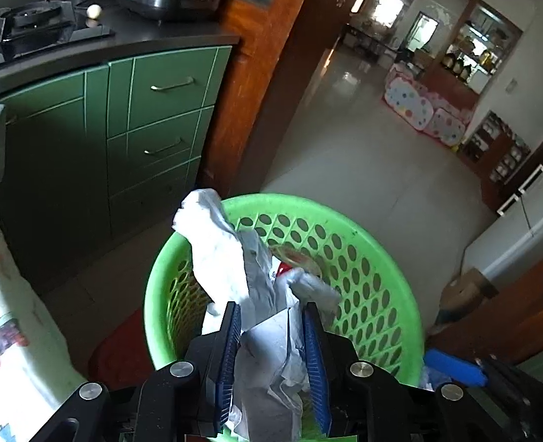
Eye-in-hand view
the basket seen at <386, 290> observed depth (millimetres): 326
d(the paper seen at <263, 360>, the spot at pixel <321, 48>) (millimetres): 1053
farther from lens, the paper seen at <263, 360> or the spot at pixel <257, 170>: spot at pixel <257, 170>
camera range to the spot at pixel <43, 220> (millimetres): 627
depth reading for the spot at pixel <321, 48> (millimetres): 920
lens-to-spot at pixel <529, 243> distance (millimetres): 1117
